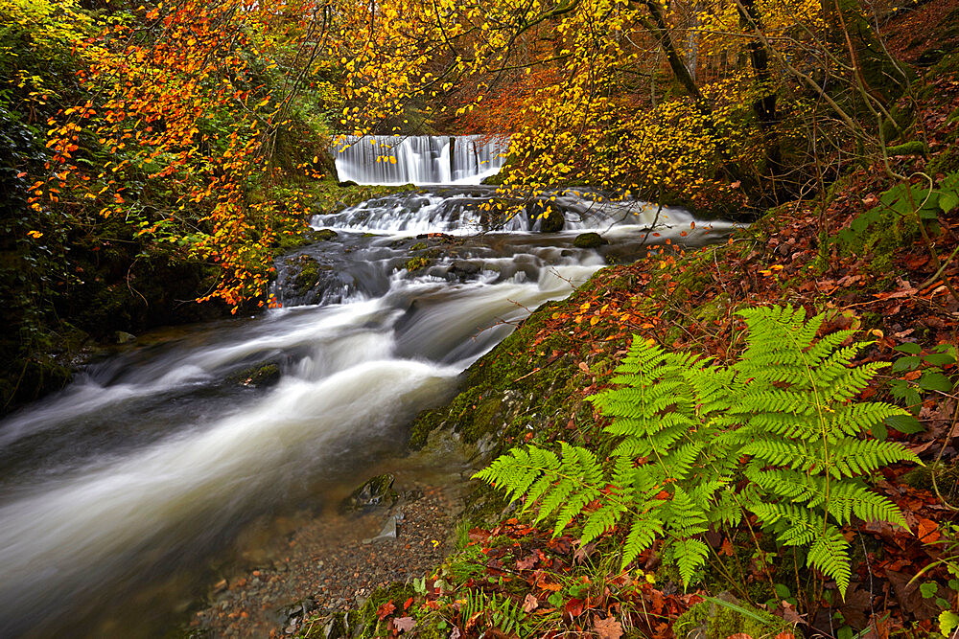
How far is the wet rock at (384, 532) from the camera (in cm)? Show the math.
Endpoints: (364, 544), (398, 514)
Real size ≈ 34.8 cm
Size in the image = √((398 − 364)² + (544 − 514)²) = 45 px
Focal length ≈ 460 px
Depth = focal length × real size / size in the image = 460 × 34.8 / 45 = 355.7 cm
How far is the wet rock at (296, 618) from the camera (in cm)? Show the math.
Endpoints: (279, 628), (314, 598)
Real size ≈ 29.7 cm
Size in the image = √((314 − 279)² + (628 − 598)²) = 46 px
Depth = focal length × real size / size in the image = 460 × 29.7 / 46 = 297.0 cm
